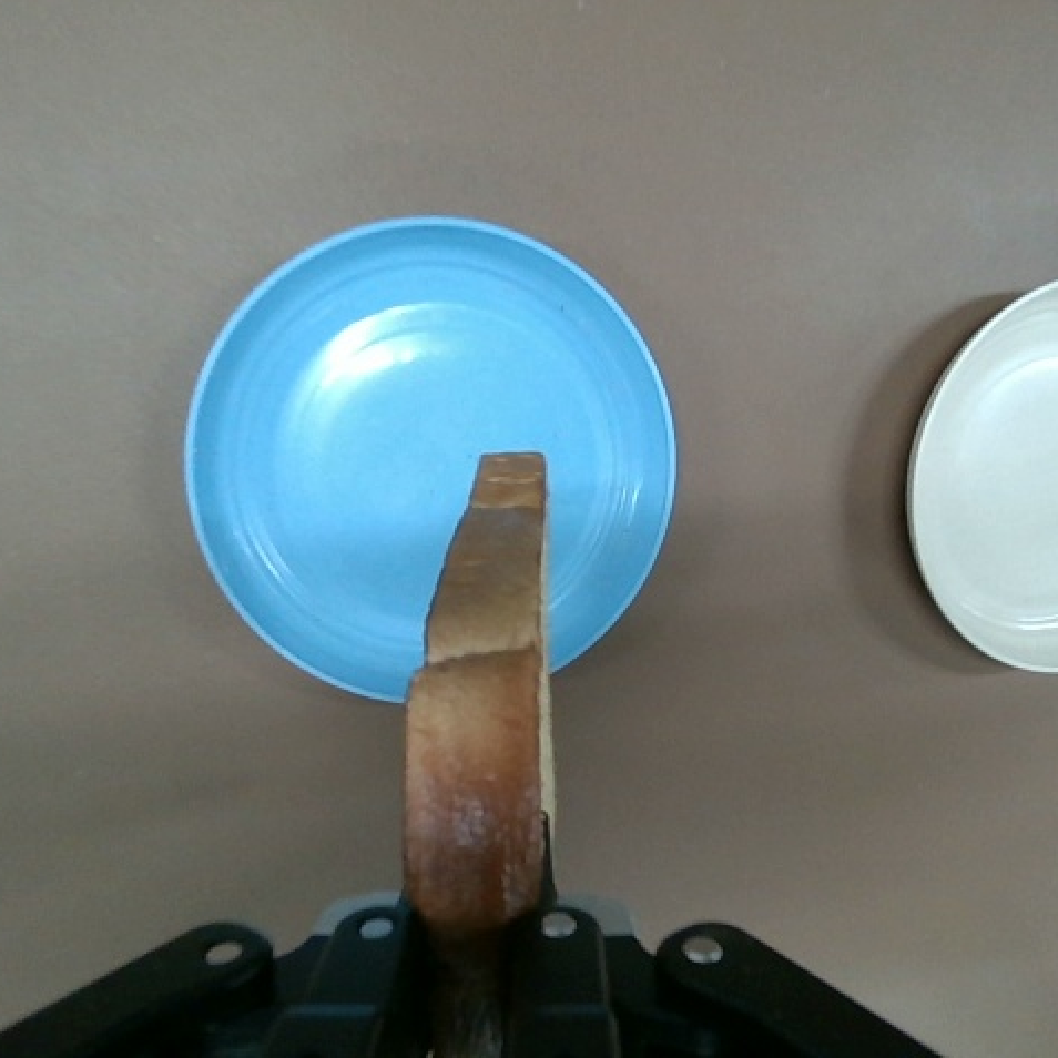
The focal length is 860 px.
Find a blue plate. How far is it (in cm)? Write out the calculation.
Pixel: (418, 347)
Edge pixels: (189, 502), (669, 403)
Apparent size = √((669 − 189)² + (502 − 403)²) = 490 px
True size ≈ 20.3 cm
Depth = focal length × true size ÷ apparent size = 860 × 20.3 ÷ 490 = 35.6 cm
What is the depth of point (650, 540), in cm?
38.3
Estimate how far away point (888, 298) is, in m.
0.414
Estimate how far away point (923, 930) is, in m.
0.486
